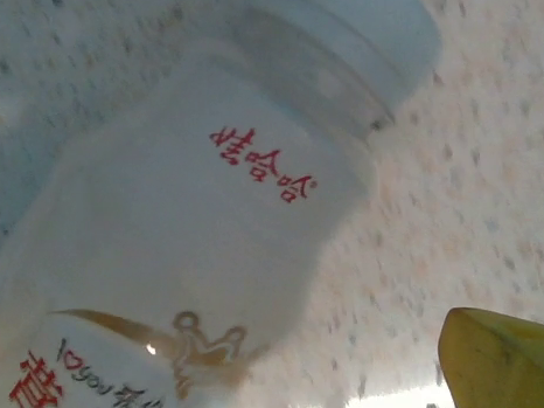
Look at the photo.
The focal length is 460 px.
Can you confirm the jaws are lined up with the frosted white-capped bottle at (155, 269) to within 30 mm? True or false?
True

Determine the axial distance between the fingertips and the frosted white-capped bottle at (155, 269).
0.014 m

